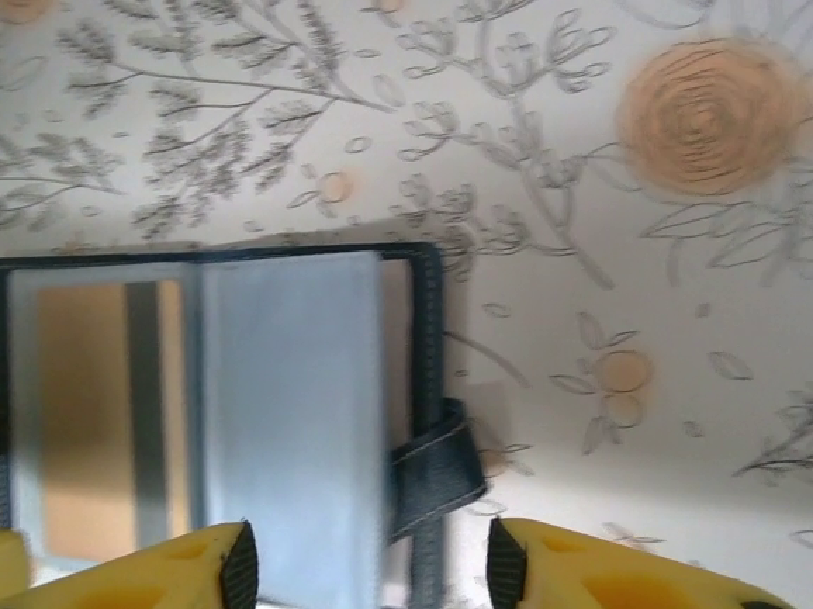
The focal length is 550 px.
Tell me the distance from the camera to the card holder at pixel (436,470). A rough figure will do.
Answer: 0.14 meters
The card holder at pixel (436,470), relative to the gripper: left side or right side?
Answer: right
